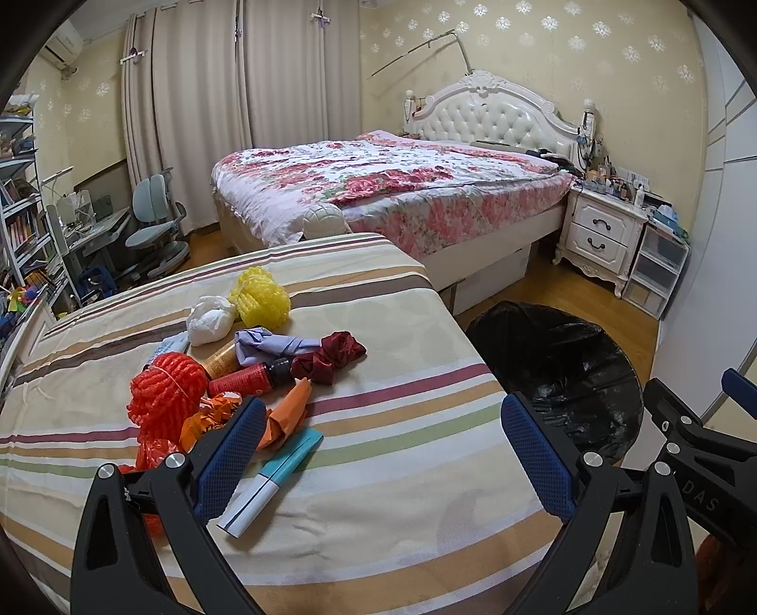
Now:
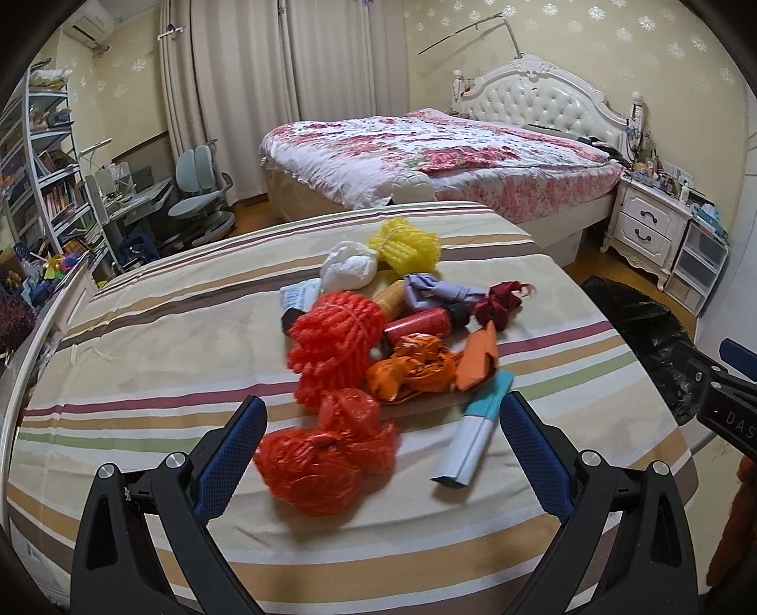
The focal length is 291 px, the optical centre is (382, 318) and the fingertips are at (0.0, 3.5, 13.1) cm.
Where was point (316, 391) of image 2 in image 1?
[145, 439]
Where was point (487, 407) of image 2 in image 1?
[277, 468]
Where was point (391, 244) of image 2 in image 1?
[242, 296]
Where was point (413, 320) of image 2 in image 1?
[235, 377]
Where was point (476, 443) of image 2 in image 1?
[253, 502]
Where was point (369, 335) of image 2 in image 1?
[187, 393]
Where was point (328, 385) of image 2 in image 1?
[153, 434]
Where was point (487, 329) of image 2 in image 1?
[294, 389]
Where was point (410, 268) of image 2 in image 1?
[255, 320]
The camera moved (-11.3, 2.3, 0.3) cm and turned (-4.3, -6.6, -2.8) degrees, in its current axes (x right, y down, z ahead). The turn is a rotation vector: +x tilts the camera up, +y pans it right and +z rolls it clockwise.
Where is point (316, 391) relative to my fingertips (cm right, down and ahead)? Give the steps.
Same point in image 1: (145, 439)
Lens distortion: too large to triangulate
Estimated depth ≈ 15.3 cm
Right of the camera ≈ -3.6 cm
Down from the camera ≈ 4.0 cm
Offset = (right, down, depth) - fingertips = (-3.6, 4.0, 15.3) - (0.0, 3.5, 13.1) = (-3.6, 0.5, 2.2) cm
If I closed now, would that point be between the fingertips? no
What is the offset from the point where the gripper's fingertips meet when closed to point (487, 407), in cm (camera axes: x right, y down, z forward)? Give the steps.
Same point in image 1: (277, 468)
Lens distortion: too large to triangulate
Estimated depth ≈ 16.1 cm
Right of the camera ≈ 6.3 cm
Down from the camera ≈ 5.3 cm
Offset = (right, down, depth) - fingertips = (6.3, 5.3, 16.1) - (0.0, 3.5, 13.1) = (6.3, 1.8, 3.0) cm
If I closed now, would that point be between the fingertips? no
